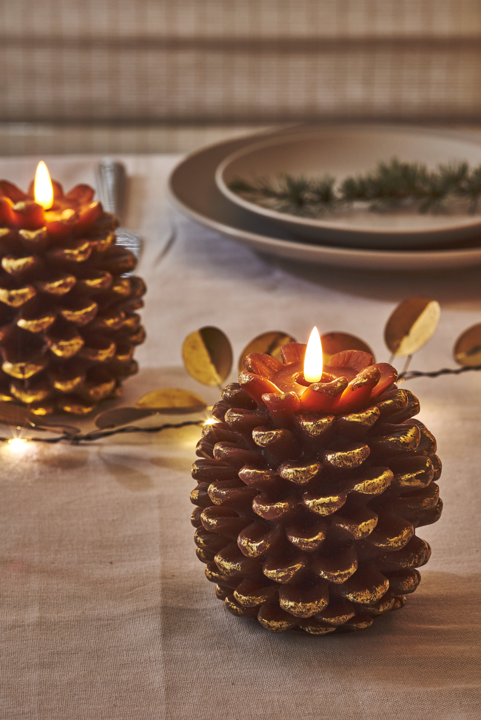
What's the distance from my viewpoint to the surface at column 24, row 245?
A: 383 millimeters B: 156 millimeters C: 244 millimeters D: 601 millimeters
D: 601 millimeters
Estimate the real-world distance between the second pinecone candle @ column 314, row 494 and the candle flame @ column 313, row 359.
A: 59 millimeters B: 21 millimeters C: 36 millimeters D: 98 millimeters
A: 59 millimeters
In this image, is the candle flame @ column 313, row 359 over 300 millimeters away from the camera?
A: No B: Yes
B: Yes
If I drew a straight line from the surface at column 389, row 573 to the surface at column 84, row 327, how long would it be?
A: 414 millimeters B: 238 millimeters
B: 238 millimeters
